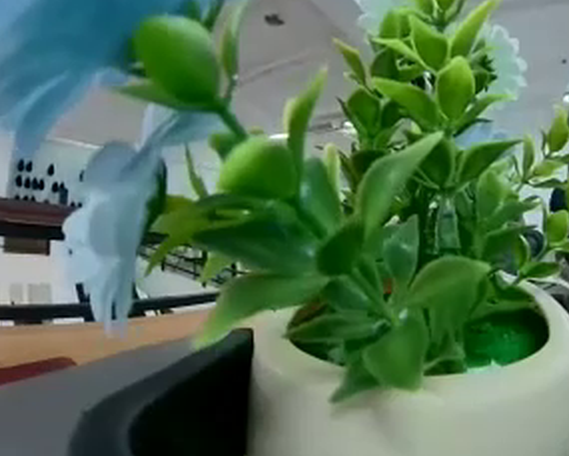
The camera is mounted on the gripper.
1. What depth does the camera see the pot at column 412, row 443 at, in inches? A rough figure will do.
Its depth is about 2 in.
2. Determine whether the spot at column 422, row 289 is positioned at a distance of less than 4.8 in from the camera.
Yes.
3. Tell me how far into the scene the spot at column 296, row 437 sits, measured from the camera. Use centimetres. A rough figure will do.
Approximately 7 cm.
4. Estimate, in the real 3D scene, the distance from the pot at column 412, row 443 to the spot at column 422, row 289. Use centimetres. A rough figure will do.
Roughly 4 cm.
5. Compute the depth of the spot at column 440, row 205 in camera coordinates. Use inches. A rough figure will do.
Maybe 3 in.
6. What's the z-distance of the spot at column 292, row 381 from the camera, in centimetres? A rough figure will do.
About 8 cm.
